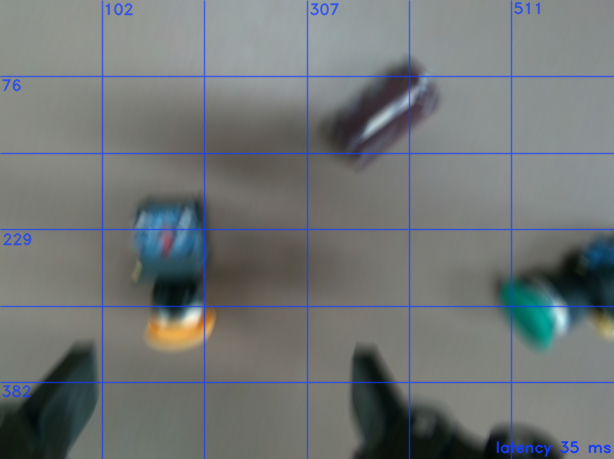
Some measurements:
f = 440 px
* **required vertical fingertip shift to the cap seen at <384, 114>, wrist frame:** Up: 9.6cm.
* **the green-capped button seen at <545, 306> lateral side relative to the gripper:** Right.
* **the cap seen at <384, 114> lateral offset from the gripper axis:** Right: 7.5cm.
